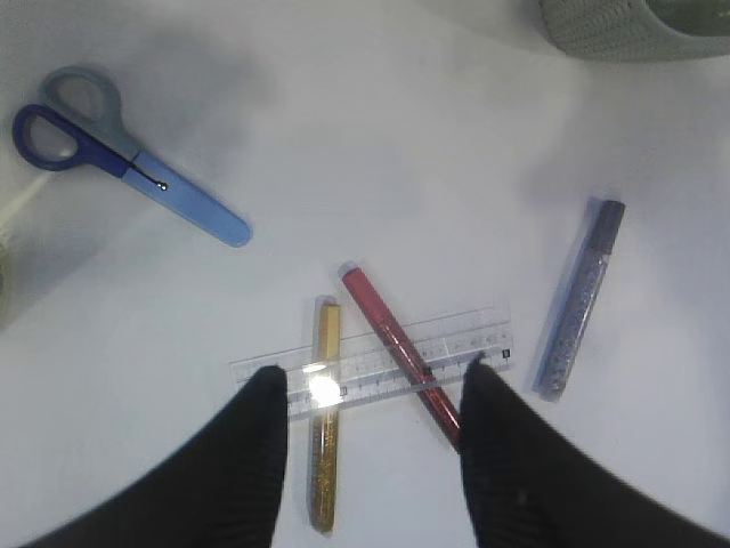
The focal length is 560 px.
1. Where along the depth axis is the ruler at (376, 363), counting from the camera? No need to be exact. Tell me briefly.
Somewhere near 328 millimetres.
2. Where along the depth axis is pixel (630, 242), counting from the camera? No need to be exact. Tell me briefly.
Somewhere near 363 millimetres.
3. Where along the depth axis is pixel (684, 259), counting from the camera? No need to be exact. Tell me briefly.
Somewhere near 374 millimetres.
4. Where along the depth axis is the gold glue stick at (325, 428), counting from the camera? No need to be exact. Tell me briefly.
Somewhere near 316 millimetres.
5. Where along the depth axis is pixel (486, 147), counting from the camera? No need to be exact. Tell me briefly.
Somewhere near 336 millimetres.
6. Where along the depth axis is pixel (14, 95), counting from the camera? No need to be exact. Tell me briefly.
Somewhere near 277 millimetres.
